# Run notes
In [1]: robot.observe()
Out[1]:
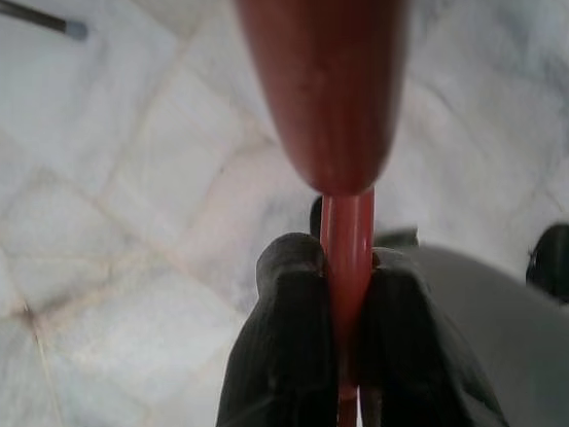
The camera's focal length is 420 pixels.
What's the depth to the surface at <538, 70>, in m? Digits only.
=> 0.610
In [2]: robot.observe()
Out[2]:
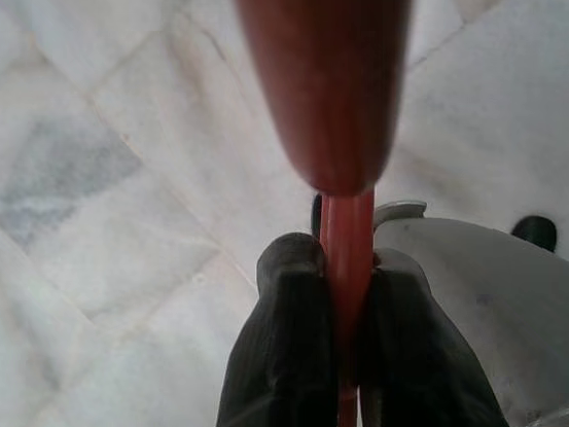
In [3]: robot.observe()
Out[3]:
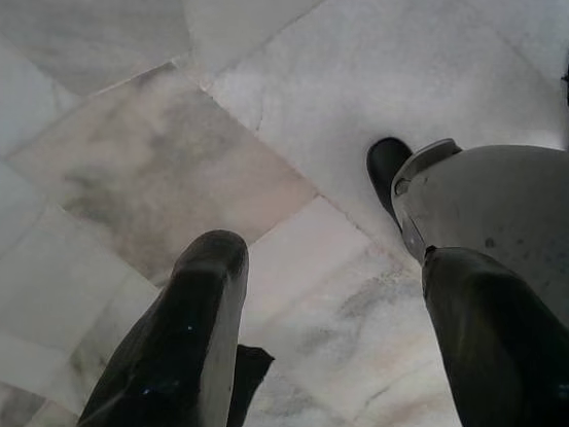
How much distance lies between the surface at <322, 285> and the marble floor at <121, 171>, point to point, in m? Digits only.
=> 0.372
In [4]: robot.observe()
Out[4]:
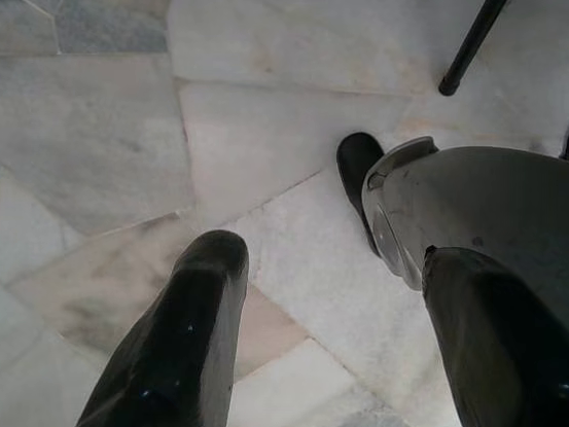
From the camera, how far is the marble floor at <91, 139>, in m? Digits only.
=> 0.665
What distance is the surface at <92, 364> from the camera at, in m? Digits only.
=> 0.750
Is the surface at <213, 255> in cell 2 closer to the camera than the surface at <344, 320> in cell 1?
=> No.
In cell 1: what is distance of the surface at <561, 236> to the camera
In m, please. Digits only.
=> 0.624
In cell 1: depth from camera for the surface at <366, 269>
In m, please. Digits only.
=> 0.077
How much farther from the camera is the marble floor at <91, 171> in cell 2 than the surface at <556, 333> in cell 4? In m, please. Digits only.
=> 0.618
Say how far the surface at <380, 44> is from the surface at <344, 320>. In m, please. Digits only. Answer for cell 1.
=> 0.063
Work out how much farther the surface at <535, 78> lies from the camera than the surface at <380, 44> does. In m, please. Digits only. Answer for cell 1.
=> 0.515
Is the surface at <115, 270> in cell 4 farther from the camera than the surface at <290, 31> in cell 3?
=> Yes.
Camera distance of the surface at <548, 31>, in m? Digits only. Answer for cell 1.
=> 0.604
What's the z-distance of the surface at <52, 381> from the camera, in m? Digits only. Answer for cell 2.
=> 0.732
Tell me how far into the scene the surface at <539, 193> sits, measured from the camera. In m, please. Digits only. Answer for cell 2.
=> 0.614
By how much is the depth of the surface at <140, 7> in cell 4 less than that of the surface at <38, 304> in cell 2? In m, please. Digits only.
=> 0.099
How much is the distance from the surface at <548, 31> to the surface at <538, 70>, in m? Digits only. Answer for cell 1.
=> 0.058
